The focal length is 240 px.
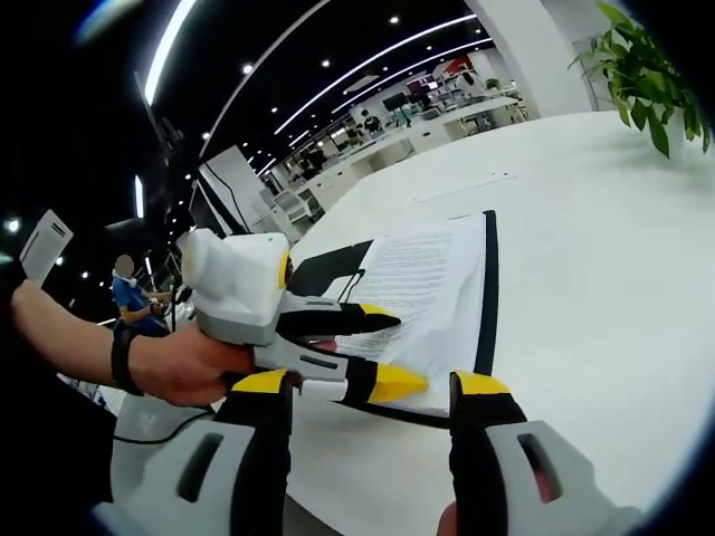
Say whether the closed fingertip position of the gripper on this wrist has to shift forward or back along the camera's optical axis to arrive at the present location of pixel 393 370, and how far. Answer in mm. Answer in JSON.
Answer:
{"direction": "forward", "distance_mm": 41}

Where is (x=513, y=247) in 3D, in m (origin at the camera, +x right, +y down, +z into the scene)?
(0.184, -0.033, 0.254)

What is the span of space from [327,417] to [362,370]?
0.349ft

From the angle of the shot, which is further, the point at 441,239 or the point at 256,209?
the point at 256,209

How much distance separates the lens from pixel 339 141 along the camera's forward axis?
5093 mm

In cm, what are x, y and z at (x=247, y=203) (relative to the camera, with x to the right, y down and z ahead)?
(-231.6, -135.8, 405.4)

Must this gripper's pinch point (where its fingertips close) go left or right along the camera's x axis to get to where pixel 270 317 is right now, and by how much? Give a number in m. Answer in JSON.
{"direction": "left", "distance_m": 0.066}

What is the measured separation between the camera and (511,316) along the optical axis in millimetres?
191

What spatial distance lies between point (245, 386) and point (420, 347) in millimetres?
165

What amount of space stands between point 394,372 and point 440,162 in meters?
0.74

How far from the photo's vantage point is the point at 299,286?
1.672 feet

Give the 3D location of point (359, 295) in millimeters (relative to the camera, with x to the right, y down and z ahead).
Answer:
(-10, 32, 342)

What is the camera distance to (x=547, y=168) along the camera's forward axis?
33.7 centimetres

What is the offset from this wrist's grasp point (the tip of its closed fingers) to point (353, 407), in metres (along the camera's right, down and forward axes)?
(-0.017, 0.071, 0.083)

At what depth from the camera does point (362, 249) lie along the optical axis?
481 mm

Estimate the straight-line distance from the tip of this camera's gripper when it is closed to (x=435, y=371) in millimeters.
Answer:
81

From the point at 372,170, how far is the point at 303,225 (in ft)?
4.44

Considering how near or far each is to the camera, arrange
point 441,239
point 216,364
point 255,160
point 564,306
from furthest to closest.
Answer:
point 255,160
point 441,239
point 564,306
point 216,364

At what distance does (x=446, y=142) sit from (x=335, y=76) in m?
3.80

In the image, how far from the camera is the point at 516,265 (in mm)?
231

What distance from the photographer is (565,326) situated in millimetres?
146

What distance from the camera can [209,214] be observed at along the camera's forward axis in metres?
0.57

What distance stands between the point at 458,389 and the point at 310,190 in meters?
3.29

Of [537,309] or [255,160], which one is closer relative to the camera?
[537,309]

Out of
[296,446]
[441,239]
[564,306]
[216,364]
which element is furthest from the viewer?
[441,239]

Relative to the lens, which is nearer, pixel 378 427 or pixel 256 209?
pixel 378 427

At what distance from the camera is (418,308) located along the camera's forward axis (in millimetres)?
254
